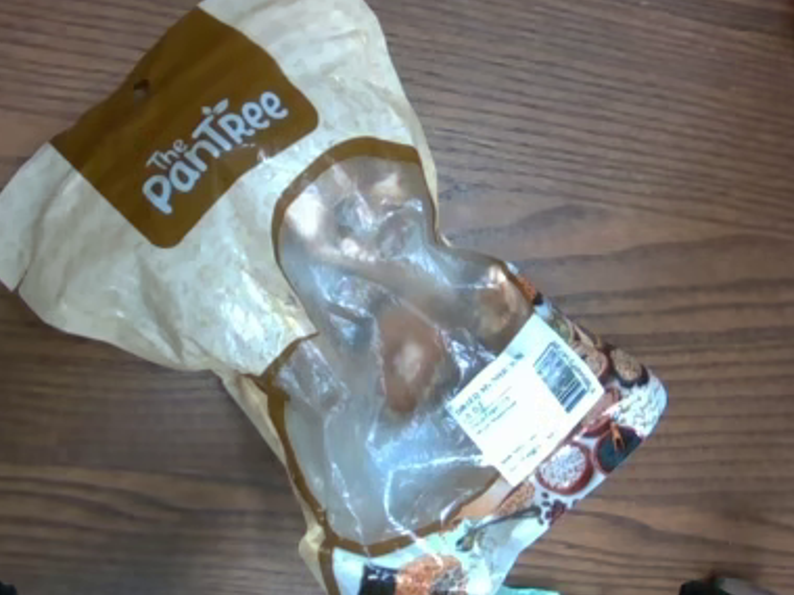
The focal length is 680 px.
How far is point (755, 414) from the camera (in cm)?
29.2
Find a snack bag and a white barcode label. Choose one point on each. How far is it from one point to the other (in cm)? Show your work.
Snack bag: at (205, 232), depth ≈ 19.9 cm
White barcode label: at (527, 399), depth ≈ 23.3 cm
Gap in the image plane ≈ 11.5 cm
Depth gap = 23.3 - 19.9 = 3.4 cm
Total distance = √(gap in the image plane² + depth gap²) = √(11.5² + 3.4²) = 12.0 cm
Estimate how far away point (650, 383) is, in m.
0.25
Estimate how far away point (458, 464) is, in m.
0.23
